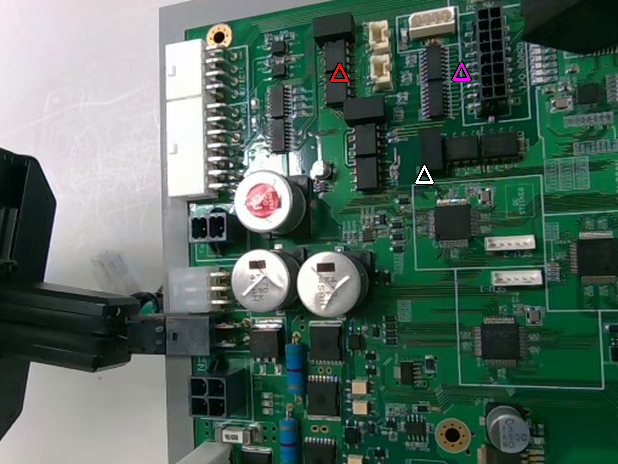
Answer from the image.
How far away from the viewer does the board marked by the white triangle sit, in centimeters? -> 13.8cm
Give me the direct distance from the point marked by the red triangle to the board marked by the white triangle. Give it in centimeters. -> 4.0cm
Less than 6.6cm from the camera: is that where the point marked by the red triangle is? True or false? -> False
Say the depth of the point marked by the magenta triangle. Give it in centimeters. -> 13.7cm
